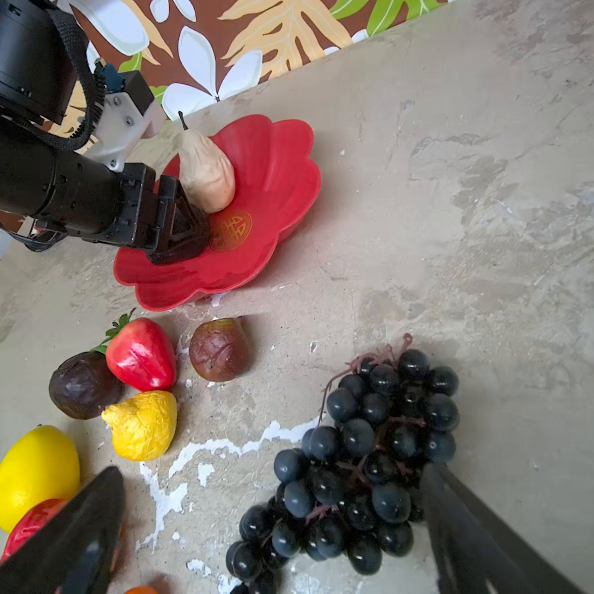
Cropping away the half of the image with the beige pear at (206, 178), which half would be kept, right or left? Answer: Right
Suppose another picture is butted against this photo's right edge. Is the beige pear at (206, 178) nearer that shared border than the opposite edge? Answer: No
